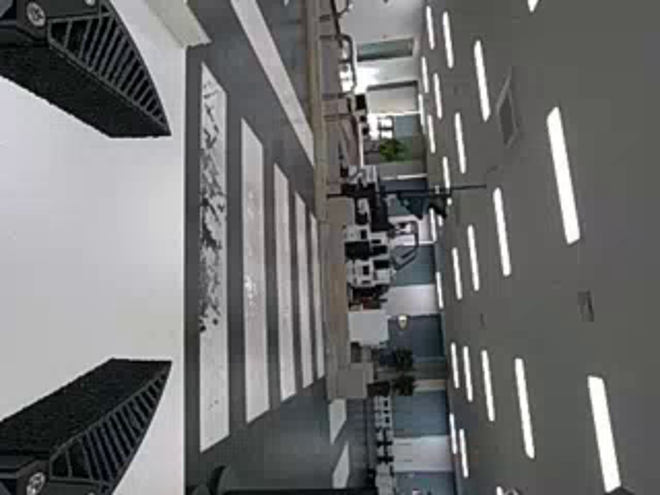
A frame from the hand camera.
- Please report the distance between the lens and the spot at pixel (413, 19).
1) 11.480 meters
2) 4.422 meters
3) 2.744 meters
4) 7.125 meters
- 1
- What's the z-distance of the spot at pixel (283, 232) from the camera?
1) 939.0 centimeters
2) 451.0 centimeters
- 2
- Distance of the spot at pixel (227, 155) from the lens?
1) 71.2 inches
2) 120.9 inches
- 2
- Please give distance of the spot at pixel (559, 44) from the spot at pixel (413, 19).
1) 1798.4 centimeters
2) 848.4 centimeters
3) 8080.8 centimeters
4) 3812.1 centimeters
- 2
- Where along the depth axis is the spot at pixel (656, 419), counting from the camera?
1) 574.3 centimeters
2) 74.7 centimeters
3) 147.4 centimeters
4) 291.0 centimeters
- 4
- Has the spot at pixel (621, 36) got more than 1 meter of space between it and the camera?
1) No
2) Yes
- 2
